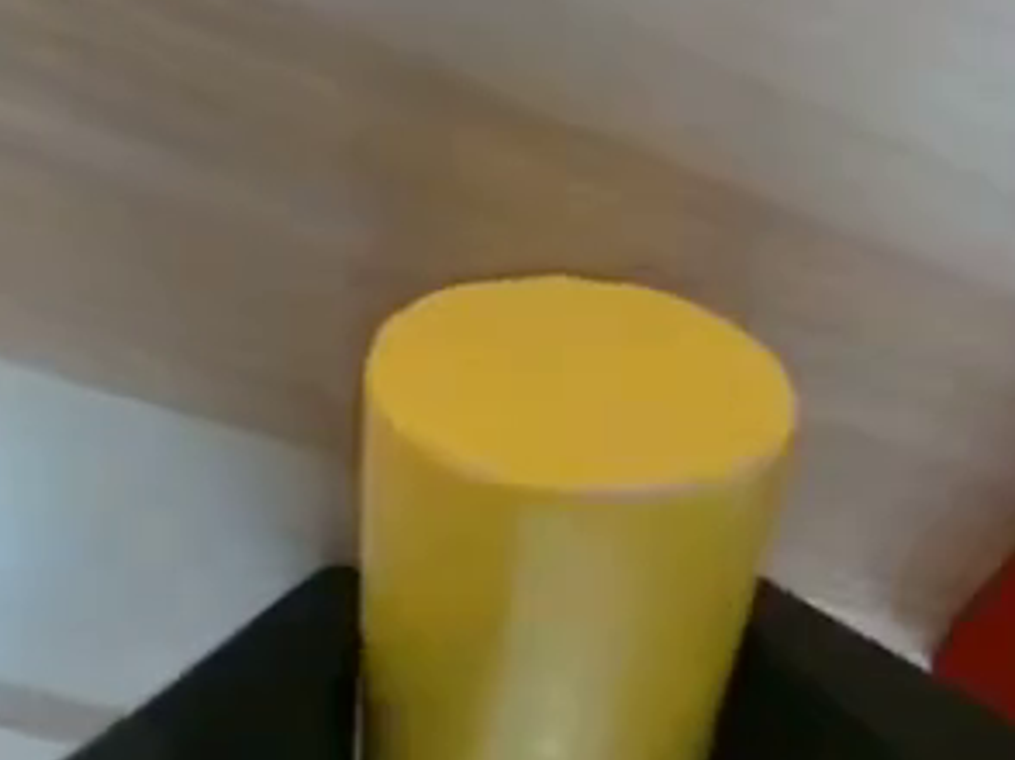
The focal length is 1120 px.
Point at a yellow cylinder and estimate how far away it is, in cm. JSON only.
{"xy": [581, 416], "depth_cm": 7.3}
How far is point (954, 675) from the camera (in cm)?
11.2
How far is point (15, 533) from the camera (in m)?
0.099
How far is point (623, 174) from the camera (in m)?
0.089
